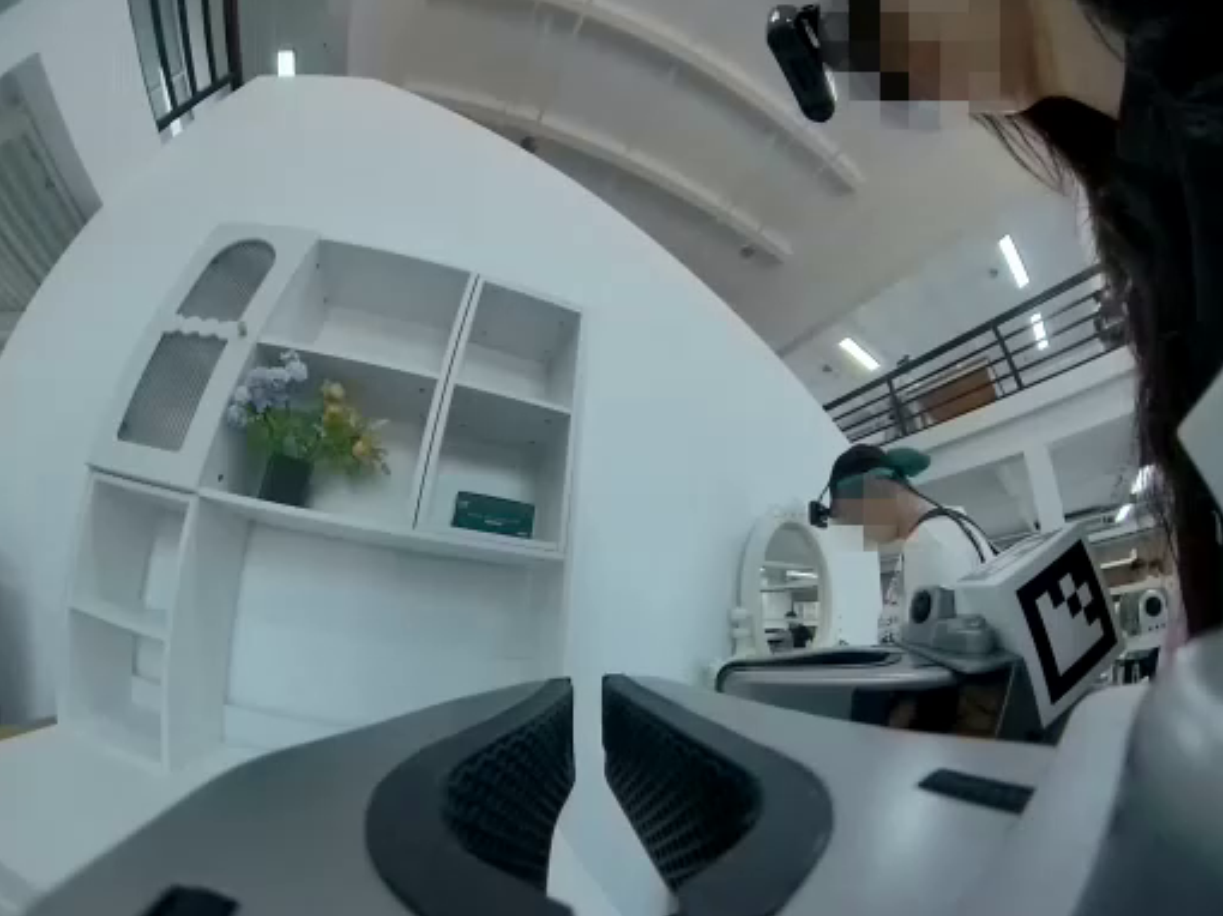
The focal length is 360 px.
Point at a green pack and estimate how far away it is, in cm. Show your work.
Position in the image: (495, 516)
Edges: (455, 508), (533, 521)
Size in the image = sqrt((533 - 455)^2 + (521 - 508)^2) = 79 px
Physical size: about 15.6 cm
Depth = focal length * physical size / size in the image = 360 * 15.6 / 79 = 71.1 cm
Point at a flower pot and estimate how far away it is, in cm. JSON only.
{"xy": [298, 440], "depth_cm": 62.4}
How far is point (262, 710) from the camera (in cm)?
59.8
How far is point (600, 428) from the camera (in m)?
1.104
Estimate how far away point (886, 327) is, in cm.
394.1
